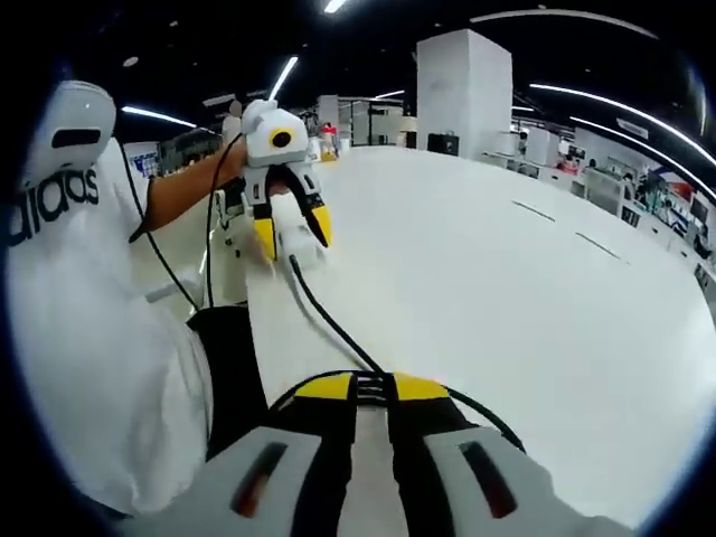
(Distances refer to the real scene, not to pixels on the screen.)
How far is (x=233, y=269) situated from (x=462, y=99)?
3215 mm

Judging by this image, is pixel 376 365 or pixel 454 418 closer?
pixel 454 418

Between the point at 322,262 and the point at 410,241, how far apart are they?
120 millimetres

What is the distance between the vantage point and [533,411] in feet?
0.366

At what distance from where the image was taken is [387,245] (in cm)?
30.2

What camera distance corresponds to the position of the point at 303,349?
0.551ft

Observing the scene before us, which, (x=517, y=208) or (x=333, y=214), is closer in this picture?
(x=333, y=214)

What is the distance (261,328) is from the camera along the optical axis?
18.5cm

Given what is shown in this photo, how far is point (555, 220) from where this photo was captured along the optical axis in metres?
0.407

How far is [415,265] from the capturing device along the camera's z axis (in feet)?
0.858

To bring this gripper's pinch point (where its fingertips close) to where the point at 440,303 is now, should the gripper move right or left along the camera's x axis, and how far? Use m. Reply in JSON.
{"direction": "right", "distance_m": 0.051}

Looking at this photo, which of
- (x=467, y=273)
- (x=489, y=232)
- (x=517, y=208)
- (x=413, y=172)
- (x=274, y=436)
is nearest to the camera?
(x=274, y=436)

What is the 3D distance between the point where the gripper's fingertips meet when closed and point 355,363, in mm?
40

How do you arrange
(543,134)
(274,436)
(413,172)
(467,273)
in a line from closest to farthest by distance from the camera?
(274,436)
(467,273)
(413,172)
(543,134)

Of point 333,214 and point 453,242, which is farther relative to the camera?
point 333,214

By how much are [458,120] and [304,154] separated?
3151mm

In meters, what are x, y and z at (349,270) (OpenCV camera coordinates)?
(-0.024, -0.003, 0.258)

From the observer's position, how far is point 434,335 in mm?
178

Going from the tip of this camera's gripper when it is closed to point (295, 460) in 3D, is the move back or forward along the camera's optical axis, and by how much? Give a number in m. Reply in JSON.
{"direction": "back", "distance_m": 0.081}

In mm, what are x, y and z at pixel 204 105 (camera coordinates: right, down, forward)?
(-4408, -4420, 3827)

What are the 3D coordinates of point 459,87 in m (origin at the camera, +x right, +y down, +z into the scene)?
(1.143, -2.416, 2.215)

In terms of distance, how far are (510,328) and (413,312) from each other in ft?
0.294

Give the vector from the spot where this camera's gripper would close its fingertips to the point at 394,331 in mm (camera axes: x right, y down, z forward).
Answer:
(7, -9, 55)

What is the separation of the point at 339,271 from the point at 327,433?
20.2 cm

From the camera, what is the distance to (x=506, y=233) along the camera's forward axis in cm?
33.8

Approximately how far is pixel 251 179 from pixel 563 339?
0.383 m

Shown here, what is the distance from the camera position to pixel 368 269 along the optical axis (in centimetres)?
25.9
